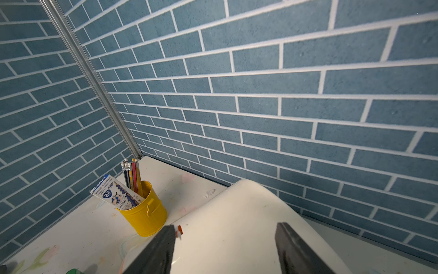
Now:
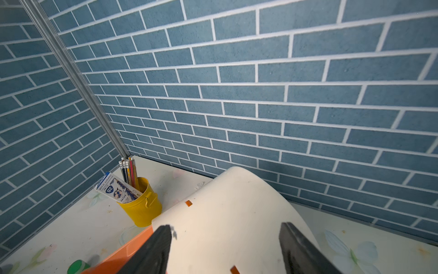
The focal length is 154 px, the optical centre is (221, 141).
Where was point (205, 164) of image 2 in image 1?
[217, 169]
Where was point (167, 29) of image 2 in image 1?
[173, 10]
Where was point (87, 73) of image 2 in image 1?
[100, 70]
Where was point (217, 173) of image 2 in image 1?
[230, 180]
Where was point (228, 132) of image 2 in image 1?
[242, 133]
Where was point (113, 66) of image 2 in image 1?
[122, 60]
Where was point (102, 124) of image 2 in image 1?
[115, 123]
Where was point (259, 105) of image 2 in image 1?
[283, 100]
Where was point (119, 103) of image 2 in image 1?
[130, 101]
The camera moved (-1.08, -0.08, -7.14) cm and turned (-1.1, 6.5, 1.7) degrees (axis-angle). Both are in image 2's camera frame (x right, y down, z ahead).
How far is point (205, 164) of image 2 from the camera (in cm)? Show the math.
Match in image 1: (217, 169)
Lens distortion: small
Without the rotation = (217, 169) rotated by (1.1, -6.5, -1.7) degrees = (200, 167)
Parallax in x = 200 - 205 = -5 px, too small to triangulate
Depth by eye ≈ 59.4 cm
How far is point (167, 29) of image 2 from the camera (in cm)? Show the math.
Match in image 1: (173, 10)
Lens distortion: small, but non-square pixels can throw off triangulation
Depth by eye ≈ 35.8 cm
